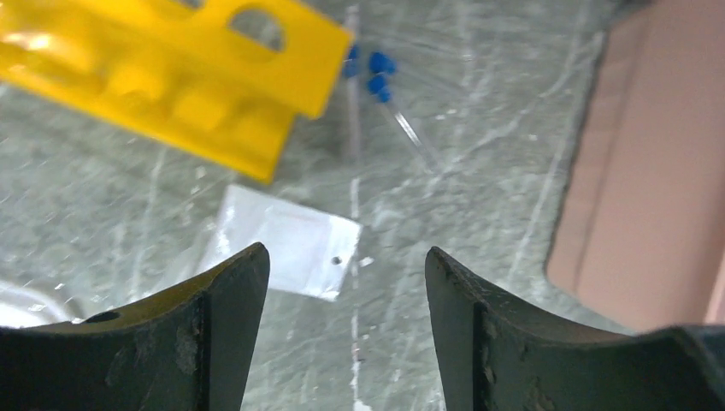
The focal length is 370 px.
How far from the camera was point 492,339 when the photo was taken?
73mm

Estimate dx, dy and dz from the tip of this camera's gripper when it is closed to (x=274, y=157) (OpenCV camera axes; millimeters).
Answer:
(-47, -48, 76)

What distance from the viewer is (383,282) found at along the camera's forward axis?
0.282 meters

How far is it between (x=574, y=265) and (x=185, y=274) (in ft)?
0.976

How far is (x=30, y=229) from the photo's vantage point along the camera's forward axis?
0.649 feet

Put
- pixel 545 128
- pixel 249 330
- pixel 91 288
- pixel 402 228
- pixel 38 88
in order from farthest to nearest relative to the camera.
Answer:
pixel 545 128 > pixel 402 228 > pixel 91 288 > pixel 38 88 > pixel 249 330

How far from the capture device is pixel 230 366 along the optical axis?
4.17 inches

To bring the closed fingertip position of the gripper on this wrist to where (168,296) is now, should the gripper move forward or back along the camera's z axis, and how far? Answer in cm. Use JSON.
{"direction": "back", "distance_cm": 5.9}

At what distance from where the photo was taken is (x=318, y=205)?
0.835 ft

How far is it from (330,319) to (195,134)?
0.156 metres

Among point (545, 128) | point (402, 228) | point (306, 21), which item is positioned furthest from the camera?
point (545, 128)

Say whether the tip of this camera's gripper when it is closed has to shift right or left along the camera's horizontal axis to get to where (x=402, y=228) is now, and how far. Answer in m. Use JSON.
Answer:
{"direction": "right", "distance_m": 0.037}

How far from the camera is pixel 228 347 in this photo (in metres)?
0.104

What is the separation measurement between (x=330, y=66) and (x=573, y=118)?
0.266 metres

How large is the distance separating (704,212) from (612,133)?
0.099 meters

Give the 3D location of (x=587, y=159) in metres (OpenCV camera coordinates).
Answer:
(0.193, -0.041, 0.313)

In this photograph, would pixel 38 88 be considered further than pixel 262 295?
Yes

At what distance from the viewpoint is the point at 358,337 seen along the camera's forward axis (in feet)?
0.923

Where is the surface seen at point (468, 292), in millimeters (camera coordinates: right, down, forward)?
(27, 22, 94)

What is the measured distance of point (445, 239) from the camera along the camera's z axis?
0.296 meters

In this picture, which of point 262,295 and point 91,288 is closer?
point 262,295

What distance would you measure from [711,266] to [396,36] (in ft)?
0.780

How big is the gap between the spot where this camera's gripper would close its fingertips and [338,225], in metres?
0.113

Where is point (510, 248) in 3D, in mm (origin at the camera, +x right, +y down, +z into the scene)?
(131, 36, 322)

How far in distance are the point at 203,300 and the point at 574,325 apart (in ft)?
0.271

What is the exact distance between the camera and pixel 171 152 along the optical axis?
218mm

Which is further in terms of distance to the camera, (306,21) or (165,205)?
(165,205)
